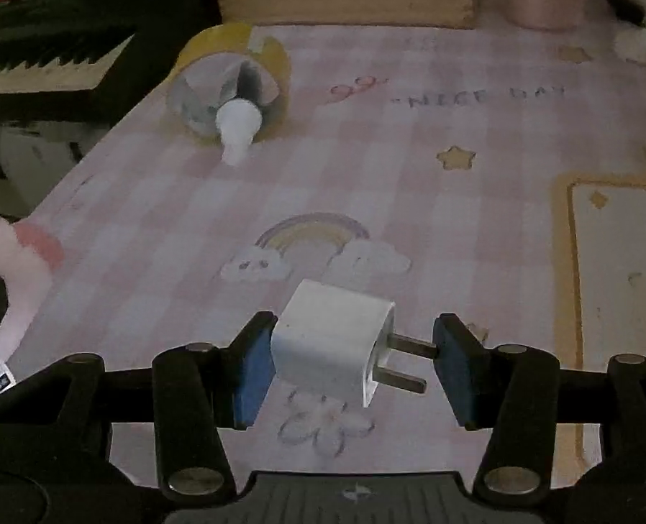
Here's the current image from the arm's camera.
What depth does the camera see the white plug adapter at x=334, y=353 at?
1: 7.0 inches
2: 3.5 inches
3: 5.0 inches
4: 9.8 inches
Answer: 3
What is the distance between the camera and the surface at x=375, y=316?
1: 5.2 inches
2: 3.5 inches
3: 1.6 inches
4: 2.4 inches
Answer: 1
Is the surface at x=520, y=18 more in the foreground than the surface at x=271, y=267?
1: No
2: Yes
Answer: 1
